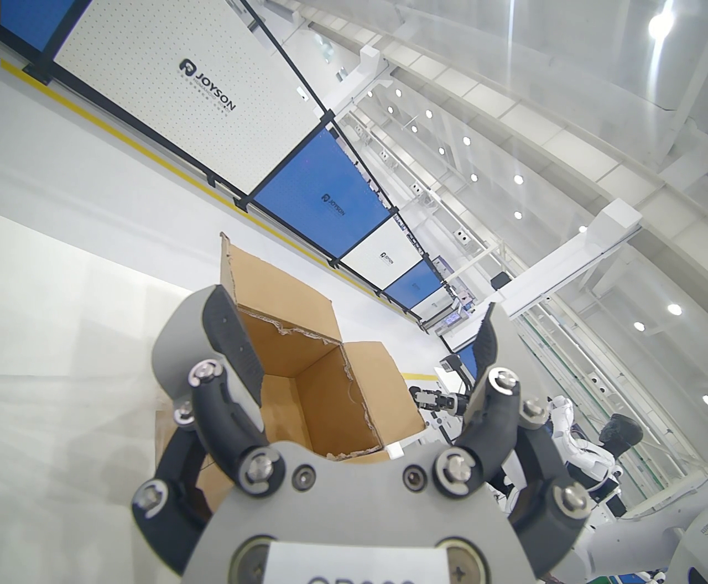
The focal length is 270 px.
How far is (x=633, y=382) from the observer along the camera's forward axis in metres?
6.46

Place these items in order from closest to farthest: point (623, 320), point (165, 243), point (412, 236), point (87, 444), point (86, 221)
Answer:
point (87, 444) → point (86, 221) → point (165, 243) → point (412, 236) → point (623, 320)

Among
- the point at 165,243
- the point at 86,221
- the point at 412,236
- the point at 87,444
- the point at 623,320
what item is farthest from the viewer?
the point at 623,320

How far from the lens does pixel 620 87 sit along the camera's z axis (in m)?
4.79

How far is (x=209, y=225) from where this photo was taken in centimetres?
179.3

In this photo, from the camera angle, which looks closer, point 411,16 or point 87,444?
point 87,444

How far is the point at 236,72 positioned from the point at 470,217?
820.3 cm

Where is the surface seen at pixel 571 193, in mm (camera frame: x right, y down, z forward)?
(5482, -2576, 6636)

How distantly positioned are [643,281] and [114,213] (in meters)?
9.44

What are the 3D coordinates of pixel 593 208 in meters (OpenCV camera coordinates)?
(5.819, -2.098, 6.311)

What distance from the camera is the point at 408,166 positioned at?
874.2cm

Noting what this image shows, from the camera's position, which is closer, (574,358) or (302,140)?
(302,140)

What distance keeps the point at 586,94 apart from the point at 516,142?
1.90 m

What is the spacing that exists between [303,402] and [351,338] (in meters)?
2.01

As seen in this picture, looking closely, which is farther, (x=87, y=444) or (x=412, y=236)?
(x=412, y=236)

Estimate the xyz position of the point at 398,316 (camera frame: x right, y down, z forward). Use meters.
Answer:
(0.697, 0.435, 4.860)

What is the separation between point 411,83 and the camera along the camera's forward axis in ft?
29.57

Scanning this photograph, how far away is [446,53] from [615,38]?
4742 millimetres

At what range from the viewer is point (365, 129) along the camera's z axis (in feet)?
29.73

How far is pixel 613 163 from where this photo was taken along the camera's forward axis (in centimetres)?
557.9

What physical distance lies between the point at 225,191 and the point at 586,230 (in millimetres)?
7395

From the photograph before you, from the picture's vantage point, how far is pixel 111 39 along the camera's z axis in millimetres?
1277

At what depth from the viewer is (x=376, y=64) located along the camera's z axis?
329.29 inches
